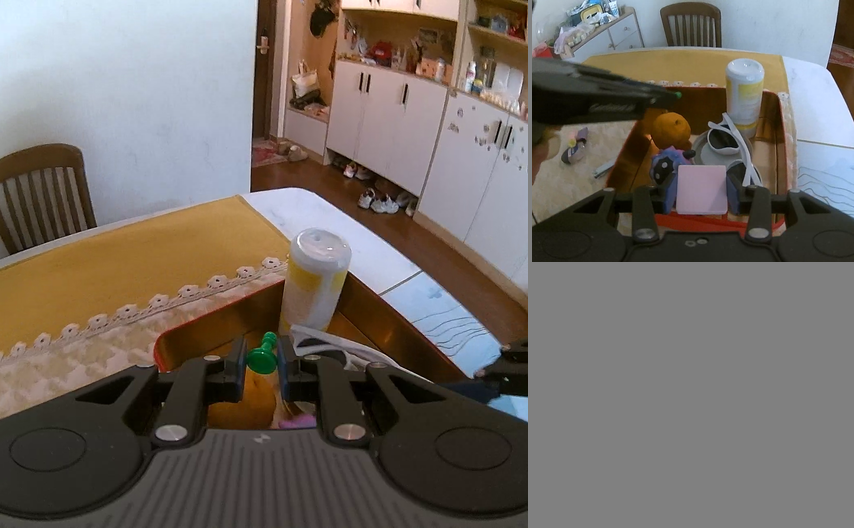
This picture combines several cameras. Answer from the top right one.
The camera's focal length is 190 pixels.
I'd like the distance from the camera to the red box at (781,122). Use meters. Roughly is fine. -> It's about 0.22 m away.
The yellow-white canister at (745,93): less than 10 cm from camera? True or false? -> False
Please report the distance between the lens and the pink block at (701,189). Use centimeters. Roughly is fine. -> Depth: 13 cm.
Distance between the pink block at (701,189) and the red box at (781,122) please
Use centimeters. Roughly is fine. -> Straight line: 14 cm.
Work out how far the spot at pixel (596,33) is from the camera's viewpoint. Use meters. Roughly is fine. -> Roughly 0.84 m.
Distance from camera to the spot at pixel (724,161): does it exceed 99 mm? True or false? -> True
